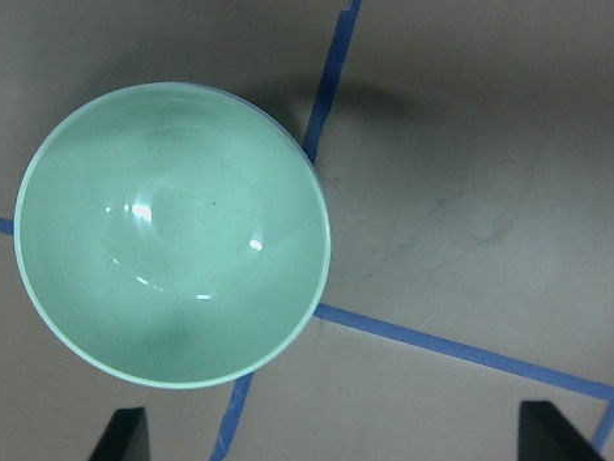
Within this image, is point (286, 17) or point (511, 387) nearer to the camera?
point (286, 17)

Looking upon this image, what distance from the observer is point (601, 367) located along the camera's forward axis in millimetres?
394

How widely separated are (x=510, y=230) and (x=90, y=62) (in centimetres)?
26.6

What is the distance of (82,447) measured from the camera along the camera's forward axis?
1.324ft

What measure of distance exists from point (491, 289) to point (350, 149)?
0.405ft

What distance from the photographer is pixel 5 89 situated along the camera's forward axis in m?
0.343

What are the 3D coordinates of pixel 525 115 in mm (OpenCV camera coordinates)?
(126, -66, 351)

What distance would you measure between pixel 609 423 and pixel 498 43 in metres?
0.254

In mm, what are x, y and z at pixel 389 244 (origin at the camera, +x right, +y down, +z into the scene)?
(50, 9, 371)

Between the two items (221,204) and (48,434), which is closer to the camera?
(221,204)

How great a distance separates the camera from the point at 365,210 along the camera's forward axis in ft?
1.199

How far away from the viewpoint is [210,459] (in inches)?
16.02

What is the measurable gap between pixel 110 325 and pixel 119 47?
15.7cm

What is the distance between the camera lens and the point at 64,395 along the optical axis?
394 millimetres

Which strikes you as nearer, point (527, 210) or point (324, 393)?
point (527, 210)

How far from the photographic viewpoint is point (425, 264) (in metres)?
0.375

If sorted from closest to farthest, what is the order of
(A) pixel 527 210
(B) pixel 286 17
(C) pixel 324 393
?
(B) pixel 286 17
(A) pixel 527 210
(C) pixel 324 393

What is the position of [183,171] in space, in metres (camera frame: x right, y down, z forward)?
(-0.072, -0.034, 0.348)

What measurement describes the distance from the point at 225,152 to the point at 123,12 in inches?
3.84

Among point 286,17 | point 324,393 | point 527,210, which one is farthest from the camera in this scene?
point 324,393

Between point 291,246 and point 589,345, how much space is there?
0.664ft

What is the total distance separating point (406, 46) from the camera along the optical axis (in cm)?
34.0

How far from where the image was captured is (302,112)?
349mm
